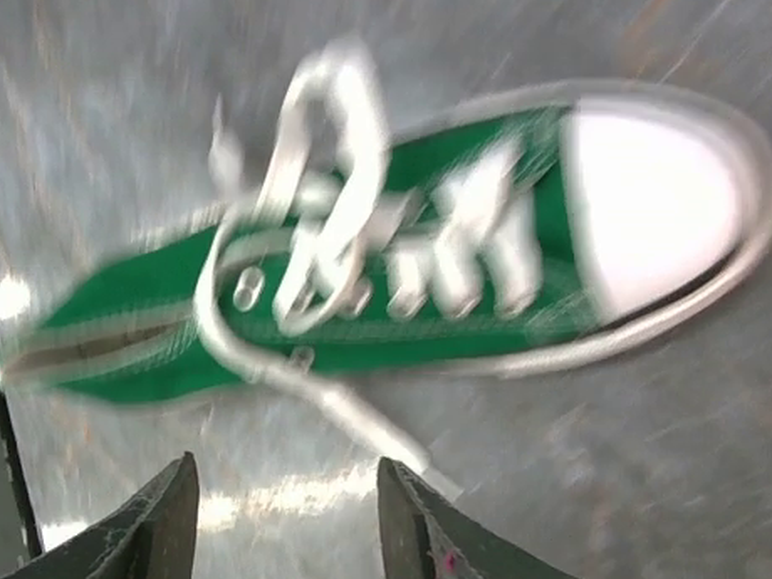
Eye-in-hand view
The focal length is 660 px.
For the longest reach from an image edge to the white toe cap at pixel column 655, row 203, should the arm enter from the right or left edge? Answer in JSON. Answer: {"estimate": "left"}
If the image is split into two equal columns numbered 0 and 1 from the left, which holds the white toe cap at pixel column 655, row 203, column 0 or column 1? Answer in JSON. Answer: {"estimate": "column 1"}
